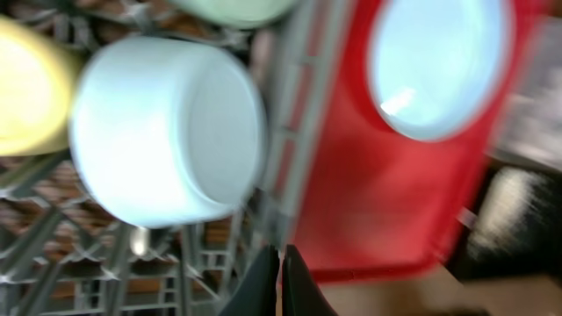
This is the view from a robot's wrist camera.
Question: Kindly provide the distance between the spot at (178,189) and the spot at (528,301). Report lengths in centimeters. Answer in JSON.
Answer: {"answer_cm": 77.9}

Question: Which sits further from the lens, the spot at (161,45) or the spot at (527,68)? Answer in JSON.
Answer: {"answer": "spot at (527,68)"}

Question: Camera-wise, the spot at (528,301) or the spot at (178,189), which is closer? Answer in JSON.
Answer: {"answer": "spot at (178,189)"}

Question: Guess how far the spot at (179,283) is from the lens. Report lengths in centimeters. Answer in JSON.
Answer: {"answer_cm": 24.8}

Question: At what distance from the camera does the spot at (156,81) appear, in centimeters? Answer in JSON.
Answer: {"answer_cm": 13.5}

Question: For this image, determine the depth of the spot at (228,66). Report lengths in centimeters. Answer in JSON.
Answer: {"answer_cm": 16.4}

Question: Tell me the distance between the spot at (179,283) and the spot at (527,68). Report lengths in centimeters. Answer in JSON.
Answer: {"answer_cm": 48.3}

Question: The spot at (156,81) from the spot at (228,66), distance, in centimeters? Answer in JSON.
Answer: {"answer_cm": 4.4}

